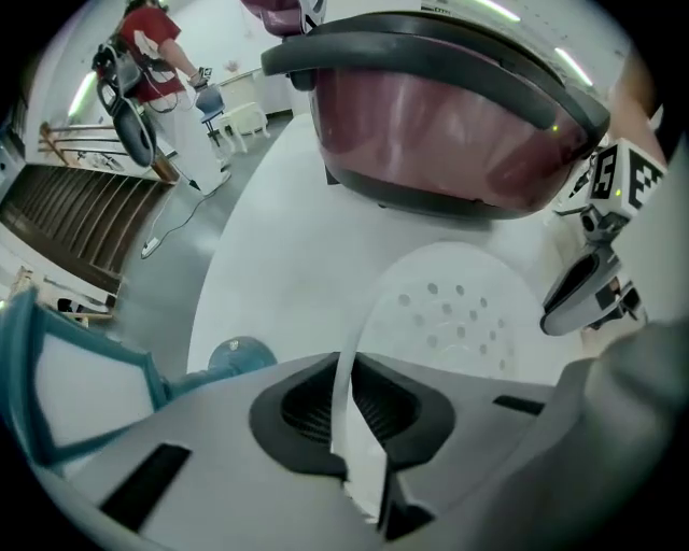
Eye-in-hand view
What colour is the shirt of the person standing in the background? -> Red
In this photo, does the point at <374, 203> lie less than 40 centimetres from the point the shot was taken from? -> Yes
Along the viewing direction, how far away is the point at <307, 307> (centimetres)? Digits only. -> 15.8
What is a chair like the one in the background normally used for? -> It is used for sitting on.
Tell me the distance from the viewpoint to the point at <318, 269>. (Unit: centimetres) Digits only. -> 17.6
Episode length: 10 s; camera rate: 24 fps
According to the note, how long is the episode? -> 10 seconds
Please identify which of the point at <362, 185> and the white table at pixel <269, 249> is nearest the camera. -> point at <362, 185>
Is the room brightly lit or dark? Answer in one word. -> Bright
